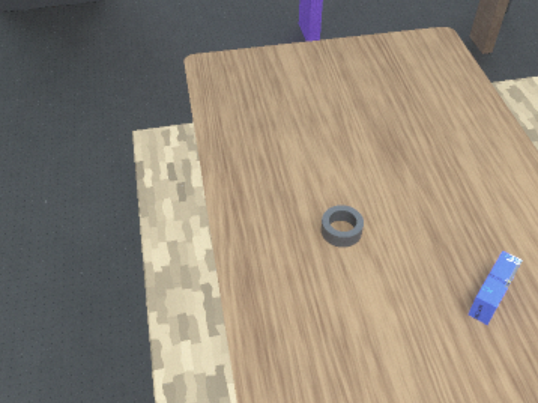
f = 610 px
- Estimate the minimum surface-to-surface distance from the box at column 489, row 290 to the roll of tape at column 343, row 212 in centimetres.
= 14.2
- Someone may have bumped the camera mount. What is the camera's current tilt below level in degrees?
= 48
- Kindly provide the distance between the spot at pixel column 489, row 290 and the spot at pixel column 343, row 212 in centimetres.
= 18.4
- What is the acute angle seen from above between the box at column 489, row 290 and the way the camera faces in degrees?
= 35
